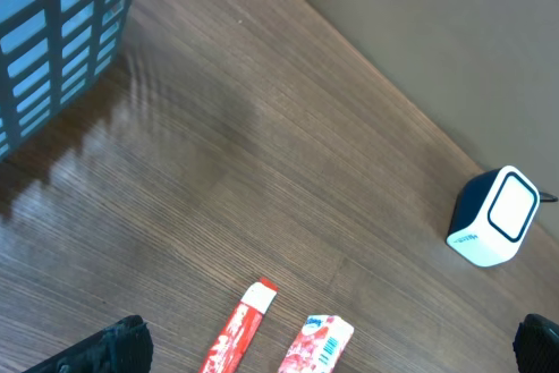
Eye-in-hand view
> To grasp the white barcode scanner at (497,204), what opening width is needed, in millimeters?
101 millimeters
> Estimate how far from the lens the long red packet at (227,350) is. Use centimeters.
32.8 centimeters
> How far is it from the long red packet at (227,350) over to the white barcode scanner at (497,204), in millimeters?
377 millimeters
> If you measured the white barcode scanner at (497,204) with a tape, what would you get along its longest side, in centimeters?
14.3 centimeters
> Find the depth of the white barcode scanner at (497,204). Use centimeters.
49.1 centimeters
